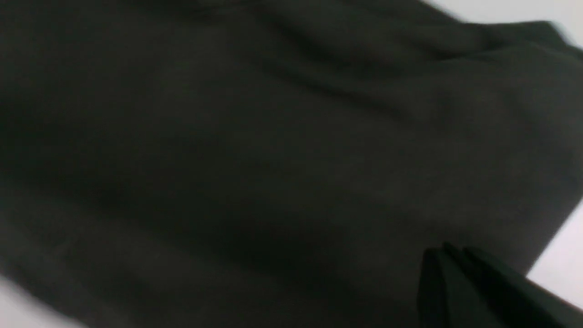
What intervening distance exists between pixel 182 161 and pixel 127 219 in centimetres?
4.5

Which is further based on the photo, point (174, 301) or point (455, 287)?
point (174, 301)

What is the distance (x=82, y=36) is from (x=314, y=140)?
14.6cm

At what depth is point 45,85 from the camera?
23.9 centimetres

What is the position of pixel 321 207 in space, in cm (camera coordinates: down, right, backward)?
(2.0, 1.2, -22.8)

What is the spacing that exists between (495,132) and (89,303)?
244 mm

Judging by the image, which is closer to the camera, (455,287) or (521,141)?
(455,287)

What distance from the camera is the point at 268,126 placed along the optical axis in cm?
23.1

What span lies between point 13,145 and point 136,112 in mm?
75

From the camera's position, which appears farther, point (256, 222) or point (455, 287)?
point (256, 222)

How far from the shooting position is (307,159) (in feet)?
0.752

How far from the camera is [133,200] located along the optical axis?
0.233 meters

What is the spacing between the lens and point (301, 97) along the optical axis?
9.05 inches

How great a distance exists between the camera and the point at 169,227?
0.762ft

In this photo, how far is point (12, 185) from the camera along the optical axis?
0.239 meters

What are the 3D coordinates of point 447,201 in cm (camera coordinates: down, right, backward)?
(1.6, 8.0, -22.4)

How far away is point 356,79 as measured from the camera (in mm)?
227

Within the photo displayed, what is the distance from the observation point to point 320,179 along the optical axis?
0.229 m

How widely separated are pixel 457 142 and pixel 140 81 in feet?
0.590

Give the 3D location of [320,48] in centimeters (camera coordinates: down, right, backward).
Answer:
(-6.9, 1.1, -22.9)

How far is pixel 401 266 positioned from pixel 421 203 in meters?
0.036
